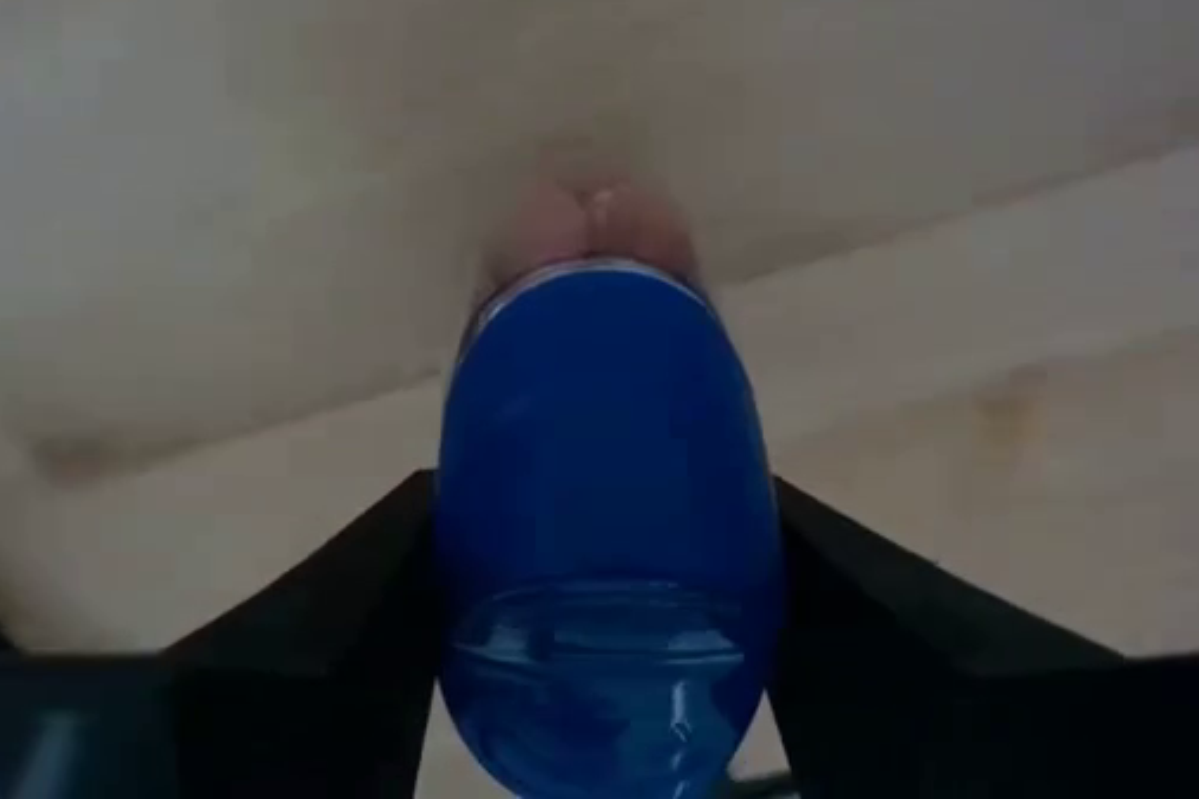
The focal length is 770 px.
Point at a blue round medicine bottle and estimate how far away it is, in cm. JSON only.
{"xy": [610, 537], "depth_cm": 7.6}
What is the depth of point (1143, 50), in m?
0.150
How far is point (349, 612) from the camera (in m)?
0.066
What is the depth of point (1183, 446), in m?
0.210
